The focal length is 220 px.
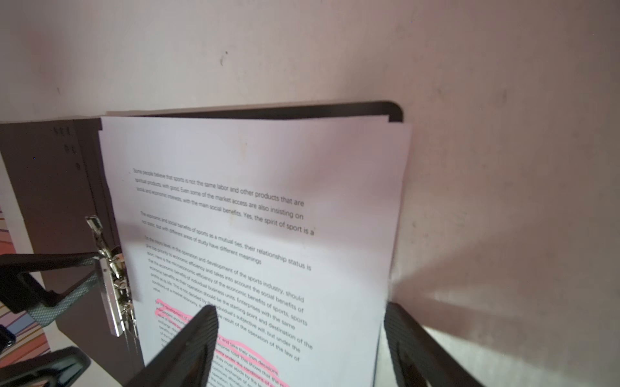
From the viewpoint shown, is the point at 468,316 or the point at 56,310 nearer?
the point at 468,316

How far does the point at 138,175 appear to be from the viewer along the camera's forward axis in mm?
165

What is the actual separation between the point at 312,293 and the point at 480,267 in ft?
0.246

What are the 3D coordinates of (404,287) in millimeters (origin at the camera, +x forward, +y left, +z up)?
(95, -46, -39)

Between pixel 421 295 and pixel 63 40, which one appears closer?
pixel 421 295

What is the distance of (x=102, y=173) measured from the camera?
189 mm

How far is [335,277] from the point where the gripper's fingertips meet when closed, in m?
0.026

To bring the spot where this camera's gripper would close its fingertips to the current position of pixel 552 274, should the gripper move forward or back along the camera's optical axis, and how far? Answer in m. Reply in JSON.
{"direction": "back", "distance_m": 0.022}

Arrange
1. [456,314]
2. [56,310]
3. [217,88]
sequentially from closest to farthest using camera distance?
[456,314] → [217,88] → [56,310]

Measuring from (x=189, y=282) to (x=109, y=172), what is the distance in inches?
4.45

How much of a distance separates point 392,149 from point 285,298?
95 millimetres

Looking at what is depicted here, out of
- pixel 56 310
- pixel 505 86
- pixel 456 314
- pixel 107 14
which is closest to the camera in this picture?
pixel 505 86

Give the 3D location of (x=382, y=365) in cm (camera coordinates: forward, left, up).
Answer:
(10.7, -4.2, -8.0)

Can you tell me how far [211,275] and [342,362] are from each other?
9.7cm

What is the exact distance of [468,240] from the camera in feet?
0.264

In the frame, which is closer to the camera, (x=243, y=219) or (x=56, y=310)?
(x=243, y=219)

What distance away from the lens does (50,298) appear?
0.200m

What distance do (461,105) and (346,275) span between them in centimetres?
8.0

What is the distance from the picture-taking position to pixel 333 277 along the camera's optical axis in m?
0.109

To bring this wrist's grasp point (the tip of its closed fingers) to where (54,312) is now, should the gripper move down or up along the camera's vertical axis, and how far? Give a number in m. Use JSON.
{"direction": "down", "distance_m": 0.054}

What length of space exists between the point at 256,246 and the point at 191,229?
0.054 m

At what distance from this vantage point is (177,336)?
75 millimetres

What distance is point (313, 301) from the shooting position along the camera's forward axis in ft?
0.387

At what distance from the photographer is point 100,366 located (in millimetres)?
318

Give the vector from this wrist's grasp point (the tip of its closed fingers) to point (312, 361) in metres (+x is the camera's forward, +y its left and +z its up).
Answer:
(0.033, -0.009, -0.042)

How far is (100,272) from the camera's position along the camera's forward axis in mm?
195

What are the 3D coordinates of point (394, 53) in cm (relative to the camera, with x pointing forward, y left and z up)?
(7.8, -3.5, 4.7)
